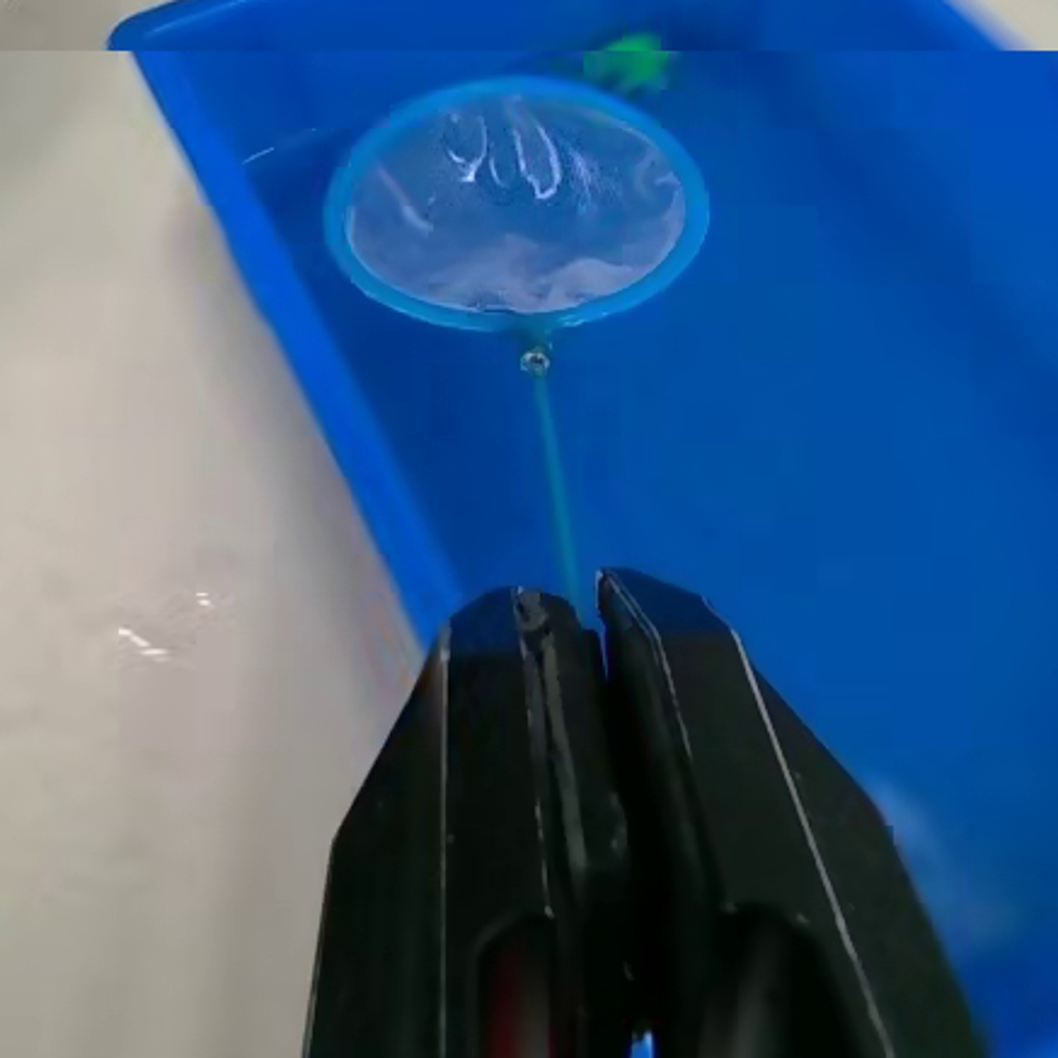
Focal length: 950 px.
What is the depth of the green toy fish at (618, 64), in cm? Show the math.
Physical span ≈ 2.8 cm
Edges: (584, 64), (669, 64)
Apparent span = 669 − 584 = 85 px
Distance from the camera = focal length × physical span ÷ apparent span = 950 × 2.8 ÷ 85 = 31.3 cm
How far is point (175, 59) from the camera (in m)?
0.271
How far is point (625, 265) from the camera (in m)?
0.191
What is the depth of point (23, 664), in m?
0.259
